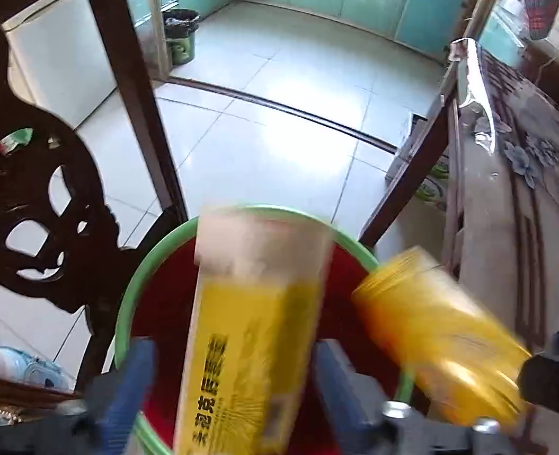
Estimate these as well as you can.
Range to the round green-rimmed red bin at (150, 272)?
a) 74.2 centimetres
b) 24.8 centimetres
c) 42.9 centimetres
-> b)
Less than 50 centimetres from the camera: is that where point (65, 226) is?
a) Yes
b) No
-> a)
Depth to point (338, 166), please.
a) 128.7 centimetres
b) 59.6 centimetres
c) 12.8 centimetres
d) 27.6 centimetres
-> a)
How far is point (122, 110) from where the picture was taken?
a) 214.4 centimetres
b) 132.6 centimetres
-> b)
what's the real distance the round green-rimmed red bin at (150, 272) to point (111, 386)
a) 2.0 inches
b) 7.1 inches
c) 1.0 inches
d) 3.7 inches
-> b)
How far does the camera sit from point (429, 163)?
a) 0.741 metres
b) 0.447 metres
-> a)
